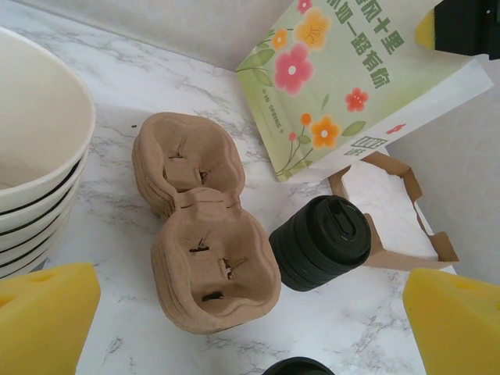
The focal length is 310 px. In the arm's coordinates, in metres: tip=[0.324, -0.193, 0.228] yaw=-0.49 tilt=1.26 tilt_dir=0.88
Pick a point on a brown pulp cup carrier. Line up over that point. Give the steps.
Brown pulp cup carrier: at (216, 271)
Where the gripper would land: (110, 371)
Error right in the picture ≈ 0.067 m
Error up in the picture ≈ 0.087 m
Picture right, in the arm's axes = (cos(yaw), sin(yaw)) = (cos(-0.49), sin(-0.49)) = (0.882, -0.471)
Picture up, in the arm's axes = (-sin(yaw), cos(yaw)) = (0.471, 0.882)
Move = error right × picture right + error up × picture up = 0.067 × (0.882, -0.471) + 0.087 × (0.471, 0.882) = (0.100, 0.045) m
Target = tip + move = (0.324, -0.193) + (0.100, 0.045) = (0.424, -0.148) m
Distance to move = √(0.100² + 0.045²) = 0.110 m
Already lined up (within 0.02 m)? 0.110 ≥ 0.02, so no
